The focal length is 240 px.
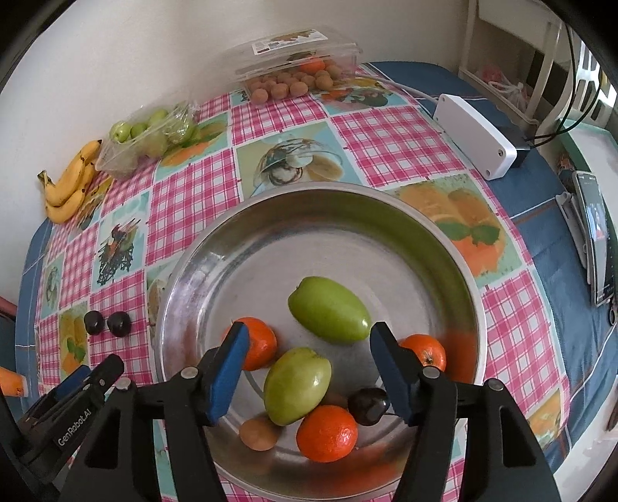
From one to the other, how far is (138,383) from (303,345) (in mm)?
170

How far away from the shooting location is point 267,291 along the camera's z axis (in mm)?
181

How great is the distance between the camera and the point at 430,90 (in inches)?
10.51

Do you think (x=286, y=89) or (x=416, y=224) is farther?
(x=286, y=89)

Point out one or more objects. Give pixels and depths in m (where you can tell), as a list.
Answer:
- brown fruit [258, 433]: 0.124 m
- dark plum [369, 406]: 0.124 m
- phone [597, 236]
- steel bowl [270, 239]: 0.191 m
- white adapter [477, 135]: 0.177 m

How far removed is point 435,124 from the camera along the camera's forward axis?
22.8cm

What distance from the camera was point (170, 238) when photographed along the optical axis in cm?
21.8

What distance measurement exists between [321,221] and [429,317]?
0.364ft

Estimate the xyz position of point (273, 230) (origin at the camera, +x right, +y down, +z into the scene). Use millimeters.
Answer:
(-28, -28, 189)

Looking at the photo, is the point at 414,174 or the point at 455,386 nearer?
the point at 455,386

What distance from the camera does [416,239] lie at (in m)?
0.157

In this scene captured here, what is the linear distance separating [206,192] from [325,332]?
0.191 m

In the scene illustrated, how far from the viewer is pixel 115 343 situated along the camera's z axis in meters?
0.183

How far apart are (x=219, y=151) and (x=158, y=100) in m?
0.230

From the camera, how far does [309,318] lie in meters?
0.147

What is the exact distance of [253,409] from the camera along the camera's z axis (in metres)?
0.148

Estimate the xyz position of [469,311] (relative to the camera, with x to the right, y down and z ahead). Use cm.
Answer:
(10.5, 3.0, 12.6)

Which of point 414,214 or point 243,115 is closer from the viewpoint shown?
point 414,214
